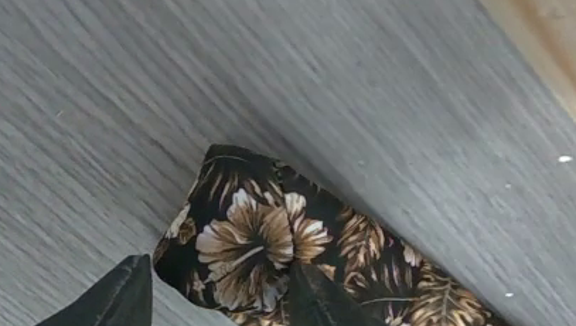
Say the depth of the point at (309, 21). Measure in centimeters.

Approx. 16.3 cm

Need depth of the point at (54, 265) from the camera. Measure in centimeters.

Approx. 16.5 cm

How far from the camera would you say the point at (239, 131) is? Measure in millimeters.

Approx. 166 mm

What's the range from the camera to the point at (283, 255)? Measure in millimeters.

Approx. 154 mm

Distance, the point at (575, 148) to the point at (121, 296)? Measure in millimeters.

Approx. 143 mm

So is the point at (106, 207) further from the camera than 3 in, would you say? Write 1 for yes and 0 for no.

1

